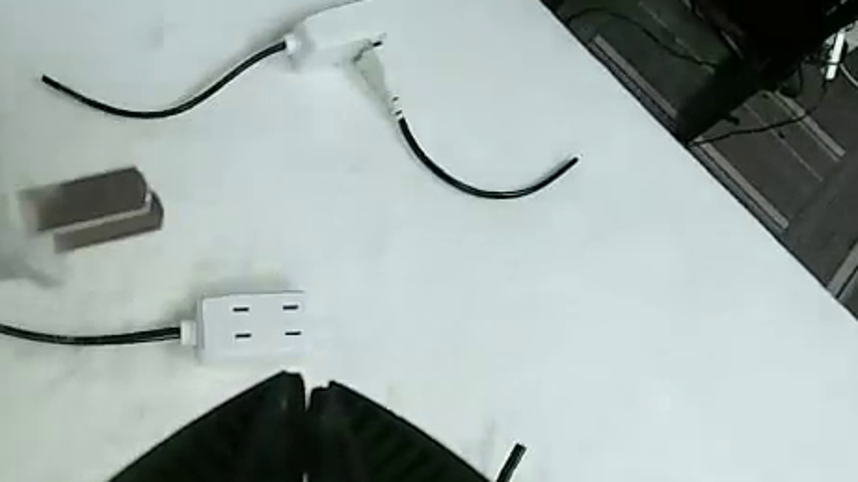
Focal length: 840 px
Operator: Range to the white outlet socket at [254, 324]? [inches] Just the number.
Robot: 15.4
Operator: How much is the width of the white outlet socket at [254, 324]? [inches] Just the number.
Robot: 1.3
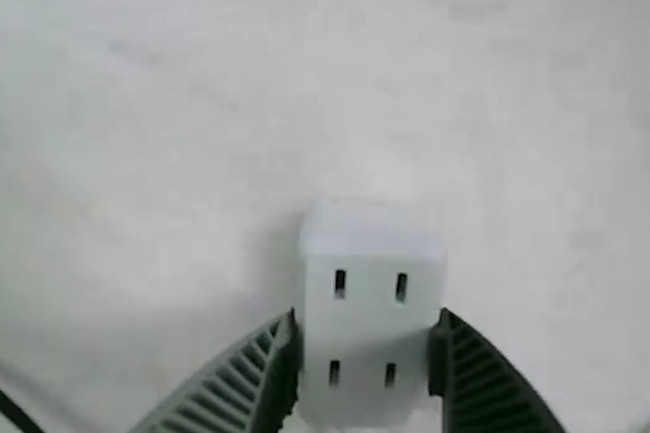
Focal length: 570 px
Operator: Range to the white rectangular plastic outlet socket at [369, 258]? [inches] Just the number.
Robot: 4.4
Operator: How much is the width of the white rectangular plastic outlet socket at [369, 258]? [inches] Just the number.
Robot: 1.1
